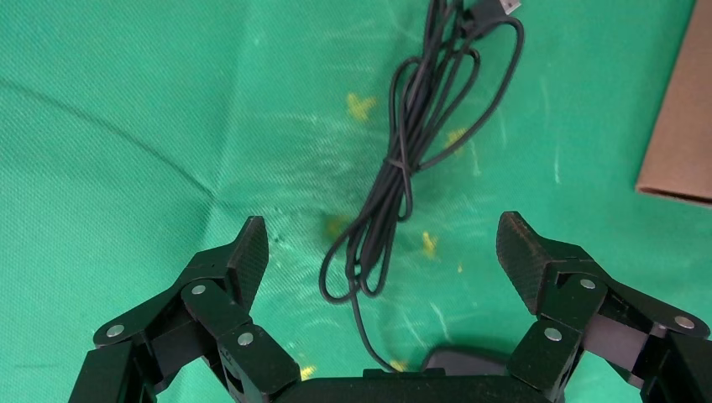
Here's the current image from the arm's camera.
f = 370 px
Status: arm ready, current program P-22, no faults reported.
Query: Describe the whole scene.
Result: A black gripper with two open fingers is held over a green cloth that has creases and yellow marks. A bundled black cable lies between the fingers, leading down to a dark object partly hidden by the gripper. Part of a brown cardboard-like object shows at the right.
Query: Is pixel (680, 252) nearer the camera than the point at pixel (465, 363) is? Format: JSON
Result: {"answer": false}
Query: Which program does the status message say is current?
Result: P-22
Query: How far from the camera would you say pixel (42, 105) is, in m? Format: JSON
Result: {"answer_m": 0.134}
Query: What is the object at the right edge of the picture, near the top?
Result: It is a brown piece that looks like part of a cardboard box.
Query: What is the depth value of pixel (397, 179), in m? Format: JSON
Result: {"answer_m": 0.176}
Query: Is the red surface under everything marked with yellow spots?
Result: The surface is green, not red.
